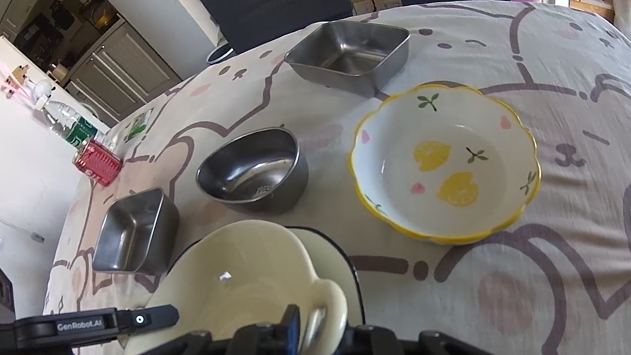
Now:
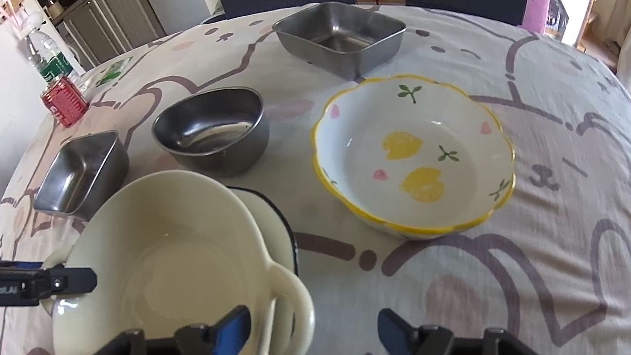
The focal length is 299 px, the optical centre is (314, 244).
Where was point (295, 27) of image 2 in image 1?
[305, 55]
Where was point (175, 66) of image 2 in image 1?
[199, 112]
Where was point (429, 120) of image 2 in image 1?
[453, 124]
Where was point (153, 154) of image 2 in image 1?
[200, 202]
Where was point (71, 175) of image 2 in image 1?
[124, 233]
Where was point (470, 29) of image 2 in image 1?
[468, 16]
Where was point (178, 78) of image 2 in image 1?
[205, 123]
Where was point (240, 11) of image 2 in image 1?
[247, 45]
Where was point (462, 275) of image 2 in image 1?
[507, 269]
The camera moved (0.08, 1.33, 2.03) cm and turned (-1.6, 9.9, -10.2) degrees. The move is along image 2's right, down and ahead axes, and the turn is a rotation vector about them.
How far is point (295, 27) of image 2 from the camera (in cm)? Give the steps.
Same point in image 1: (305, 55)
Lens distortion: too large to triangulate
Estimated depth ≈ 30.3 cm
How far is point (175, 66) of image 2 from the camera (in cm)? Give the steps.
Same point in image 1: (199, 112)
Lens distortion: too large to triangulate
Estimated depth ≈ 37.1 cm
